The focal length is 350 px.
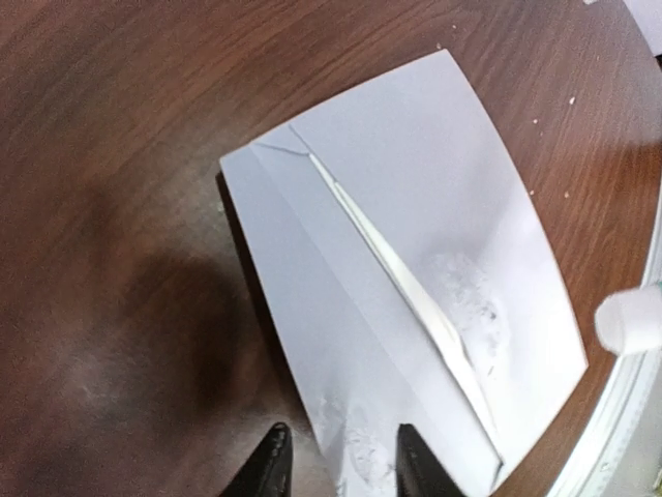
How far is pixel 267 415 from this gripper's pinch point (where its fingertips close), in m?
0.04

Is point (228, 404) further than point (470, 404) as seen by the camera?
No

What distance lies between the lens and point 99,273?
96mm

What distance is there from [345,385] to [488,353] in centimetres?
7.5

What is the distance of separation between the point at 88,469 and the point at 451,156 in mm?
199

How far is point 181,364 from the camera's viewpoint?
0.11 meters

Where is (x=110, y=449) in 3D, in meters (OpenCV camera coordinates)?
(-0.084, 0.069, 0.095)

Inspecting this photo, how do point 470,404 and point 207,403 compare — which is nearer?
point 207,403

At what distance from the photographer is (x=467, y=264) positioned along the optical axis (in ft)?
0.49

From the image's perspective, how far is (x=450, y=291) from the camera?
144 mm

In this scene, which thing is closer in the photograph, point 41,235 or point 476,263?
point 41,235

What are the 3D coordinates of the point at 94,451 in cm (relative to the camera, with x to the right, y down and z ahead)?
(-9.0, 7.0, 9.2)

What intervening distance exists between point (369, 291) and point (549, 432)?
17.3cm

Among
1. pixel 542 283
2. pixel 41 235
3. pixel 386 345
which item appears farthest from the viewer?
pixel 542 283

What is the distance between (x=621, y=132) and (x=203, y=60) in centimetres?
32.5

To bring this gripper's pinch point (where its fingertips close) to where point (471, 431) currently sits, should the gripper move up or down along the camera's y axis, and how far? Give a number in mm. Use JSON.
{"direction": "down", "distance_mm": 33}

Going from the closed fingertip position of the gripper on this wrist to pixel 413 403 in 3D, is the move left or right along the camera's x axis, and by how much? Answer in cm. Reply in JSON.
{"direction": "right", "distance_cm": 3.0}

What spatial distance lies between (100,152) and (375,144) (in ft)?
0.34

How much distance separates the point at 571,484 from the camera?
0.20m

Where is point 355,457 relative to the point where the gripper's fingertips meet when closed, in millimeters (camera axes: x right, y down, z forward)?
(5, 26, 32)

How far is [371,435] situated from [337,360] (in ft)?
0.12

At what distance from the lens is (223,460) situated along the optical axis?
0.364ft

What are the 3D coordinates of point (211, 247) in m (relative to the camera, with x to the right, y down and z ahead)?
(-0.043, -0.004, 0.111)

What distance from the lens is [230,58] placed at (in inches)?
4.37

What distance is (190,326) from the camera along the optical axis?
108 millimetres

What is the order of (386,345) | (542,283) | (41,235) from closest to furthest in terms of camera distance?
1. (41,235)
2. (386,345)
3. (542,283)

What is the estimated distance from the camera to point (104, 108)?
0.10 meters
